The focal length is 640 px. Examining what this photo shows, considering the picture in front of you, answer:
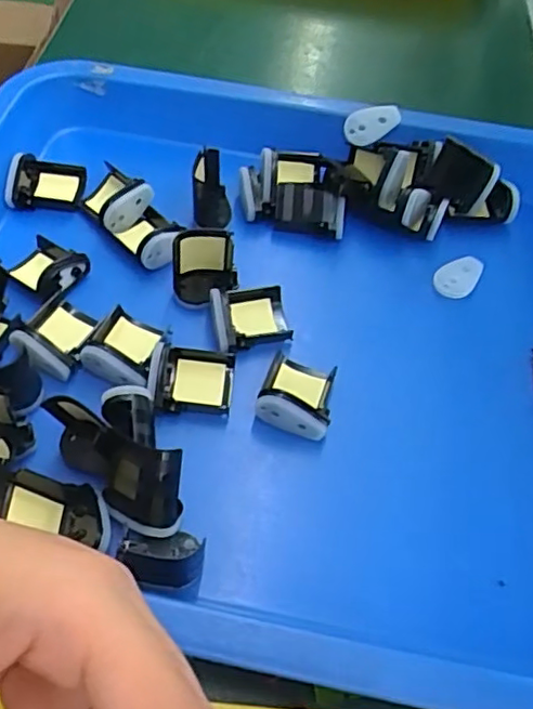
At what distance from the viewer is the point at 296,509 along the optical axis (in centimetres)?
30.1

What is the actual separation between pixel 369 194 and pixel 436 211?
0.041 metres

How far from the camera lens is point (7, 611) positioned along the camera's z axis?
0.132 m

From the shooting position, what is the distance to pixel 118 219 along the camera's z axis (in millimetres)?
374

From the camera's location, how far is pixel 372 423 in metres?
0.336

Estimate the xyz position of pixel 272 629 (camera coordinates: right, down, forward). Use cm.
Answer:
(0.2, 10.0, 23.6)

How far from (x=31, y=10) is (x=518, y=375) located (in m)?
1.168

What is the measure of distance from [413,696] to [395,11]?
0.573 meters

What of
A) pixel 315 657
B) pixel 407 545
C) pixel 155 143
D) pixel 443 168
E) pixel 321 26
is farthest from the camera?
pixel 321 26

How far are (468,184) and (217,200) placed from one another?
154mm

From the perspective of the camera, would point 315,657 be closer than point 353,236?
Yes

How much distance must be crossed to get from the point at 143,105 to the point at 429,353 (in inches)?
9.75

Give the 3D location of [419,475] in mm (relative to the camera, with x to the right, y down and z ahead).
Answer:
(75, 59, 321)

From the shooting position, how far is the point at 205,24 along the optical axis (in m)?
0.540

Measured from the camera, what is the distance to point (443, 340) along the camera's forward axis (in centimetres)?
36.8

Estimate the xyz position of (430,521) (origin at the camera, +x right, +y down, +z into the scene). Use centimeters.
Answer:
(7.6, 7.8, 30.7)

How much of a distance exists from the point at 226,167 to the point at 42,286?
0.169 meters

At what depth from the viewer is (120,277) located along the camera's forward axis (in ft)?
1.198

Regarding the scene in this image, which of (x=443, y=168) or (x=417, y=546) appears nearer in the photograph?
(x=417, y=546)

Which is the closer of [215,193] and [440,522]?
[440,522]

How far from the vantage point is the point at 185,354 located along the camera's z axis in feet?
1.085

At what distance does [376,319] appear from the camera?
1.219ft

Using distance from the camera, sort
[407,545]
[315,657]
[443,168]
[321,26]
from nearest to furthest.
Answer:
[315,657] < [407,545] < [443,168] < [321,26]
